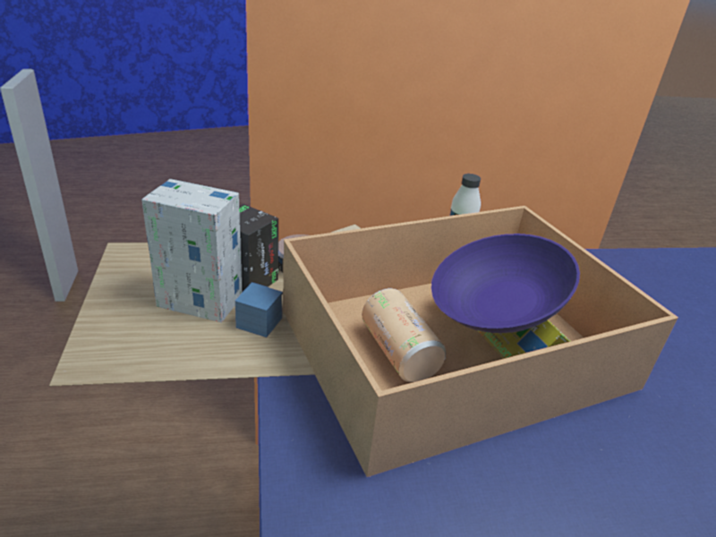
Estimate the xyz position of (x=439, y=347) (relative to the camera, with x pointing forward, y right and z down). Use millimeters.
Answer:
(698, 100, 97)

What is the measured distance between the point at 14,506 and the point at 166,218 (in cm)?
124.8

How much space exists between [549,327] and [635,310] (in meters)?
0.139

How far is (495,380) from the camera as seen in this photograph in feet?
1.972

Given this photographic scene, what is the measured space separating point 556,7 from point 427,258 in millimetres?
656

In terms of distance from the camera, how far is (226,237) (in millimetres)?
747

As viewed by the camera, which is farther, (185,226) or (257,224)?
(257,224)

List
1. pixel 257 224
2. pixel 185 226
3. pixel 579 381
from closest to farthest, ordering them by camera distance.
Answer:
pixel 579 381
pixel 185 226
pixel 257 224

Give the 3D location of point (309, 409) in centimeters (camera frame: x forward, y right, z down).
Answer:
(67.5, -5.8, 16.7)

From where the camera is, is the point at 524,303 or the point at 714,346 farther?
the point at 714,346

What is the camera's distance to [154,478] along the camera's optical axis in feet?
5.311

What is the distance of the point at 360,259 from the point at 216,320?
22.1cm

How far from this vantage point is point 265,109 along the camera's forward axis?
3.877 ft

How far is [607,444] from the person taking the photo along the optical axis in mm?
668

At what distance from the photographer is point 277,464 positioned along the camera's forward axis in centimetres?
60.6

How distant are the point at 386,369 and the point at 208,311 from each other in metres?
0.257

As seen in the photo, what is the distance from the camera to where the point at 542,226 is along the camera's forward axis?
0.871 metres

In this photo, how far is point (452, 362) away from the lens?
0.760 meters

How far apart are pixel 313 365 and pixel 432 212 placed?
0.748 meters

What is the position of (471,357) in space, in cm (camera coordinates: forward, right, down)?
(77.1, 15.3, 12.0)

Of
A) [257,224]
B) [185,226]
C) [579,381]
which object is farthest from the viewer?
[257,224]

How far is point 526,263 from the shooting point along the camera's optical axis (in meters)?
0.750
